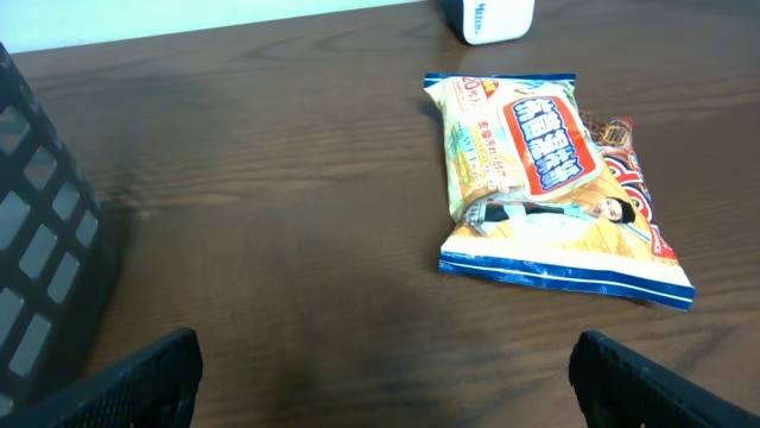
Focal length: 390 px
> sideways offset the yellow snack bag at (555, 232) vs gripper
94 millimeters to the right.
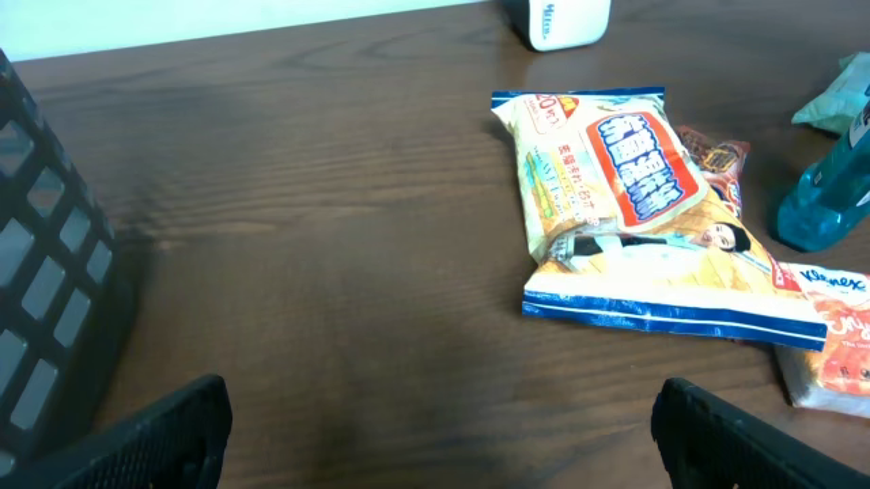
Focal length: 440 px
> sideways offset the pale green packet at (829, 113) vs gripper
305 millimeters to the right.
